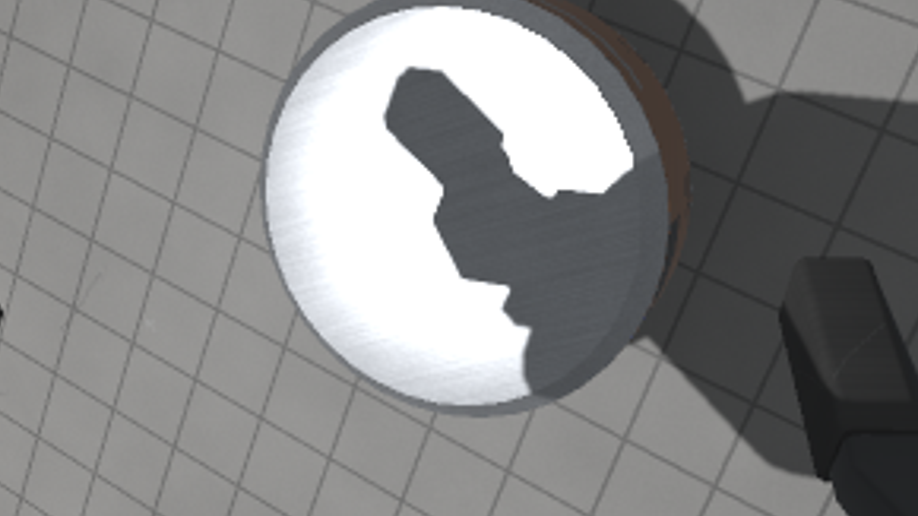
To grasp the can at pixel 473,194, the jaws have to slide right.
From the fingertips, the nearer of the surface at 783,153 and the surface at 558,23 is the surface at 558,23.
In the pointing direction, the distance still to close between the jaws and the can at pixel 473,194 is 5.2 centimetres.
